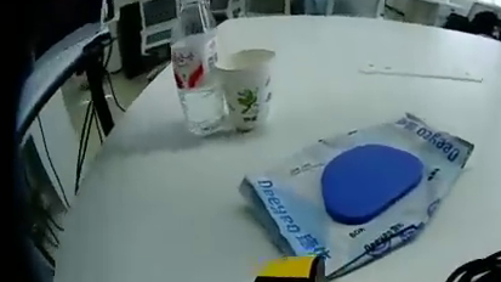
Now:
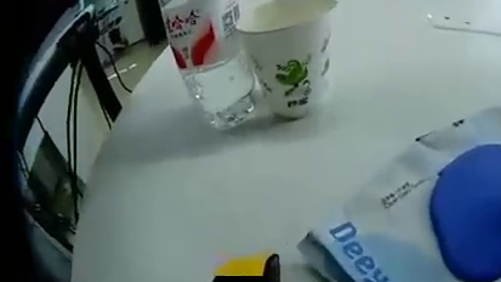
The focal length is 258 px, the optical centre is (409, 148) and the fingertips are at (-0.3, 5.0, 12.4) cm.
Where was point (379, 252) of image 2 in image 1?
[284, 197]
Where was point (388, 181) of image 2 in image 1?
[296, 161]
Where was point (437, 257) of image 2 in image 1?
[321, 206]
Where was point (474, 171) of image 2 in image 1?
[357, 160]
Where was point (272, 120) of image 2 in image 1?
[234, 132]
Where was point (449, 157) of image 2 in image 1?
[340, 151]
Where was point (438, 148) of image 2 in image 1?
[334, 146]
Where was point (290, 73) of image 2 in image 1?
[245, 98]
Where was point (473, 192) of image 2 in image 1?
[352, 170]
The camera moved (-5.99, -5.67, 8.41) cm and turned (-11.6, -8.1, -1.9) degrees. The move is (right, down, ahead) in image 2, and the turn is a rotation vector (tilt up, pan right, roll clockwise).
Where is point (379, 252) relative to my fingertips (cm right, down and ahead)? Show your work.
Same point in image 1: (284, 197)
Lens distortion: large, but it mostly cancels out here
With the camera's turn undone = (284, 197) rotated by (11.6, 8.1, 1.9) degrees = (327, 140)
Shift in y = 140 - 252 = -112 px
Pixels from centre = 140 - 148 = -8 px
Depth = (focal length × move down - pixels from centre × move ahead) / shift = (258 × (-5.67) - (-8) × 8.41) / (-112) = (-1462.86 - (-67.28)) / (-112) = -1395.58 / (-112) = 12.5 cm
Right of the camera ≈ -1.5 cm
Down from the camera ≈ 5.4 cm
Offset = (right, down, depth) - fingertips = (-1.5, 5.4, 12.5) - (-0.3, 5.0, 12.4) = (-1.2, 0.4, 0.1) cm
Between the fingers? yes
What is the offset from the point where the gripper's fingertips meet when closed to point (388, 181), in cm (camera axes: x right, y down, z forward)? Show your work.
Same point in image 1: (296, 161)
Lens distortion: small
With the camera's turn undone = (296, 161) rotated by (11.6, 8.1, 1.9) degrees = (337, 106)
Shift in y = 106 - 181 = -75 px
Pixels from centre = 106 - 148 = -42 px
Depth = (focal length × move down - pixels from centre × move ahead) / shift = (258 × (-5.67) - (-42) × 8.41) / (-75) = (-1462.86 - (-353.22)) / (-75) = -1109.64 / (-75) = 14.8 cm
Right of the camera = (x - centre x) × depth / focal length = (388 - 409) × 14.8 / 258 = -1.2 cm
Down from the camera = (y - centre y) × depth / focal length = (181 - 148) × 14.8 / 258 = 1.9 cm
Offset = (right, down, depth) - fingertips = (-1.2, 1.9, 14.8) - (-0.3, 5.0, 12.4) = (-0.9, -3.1, 2.4) cm
Between the fingers? no
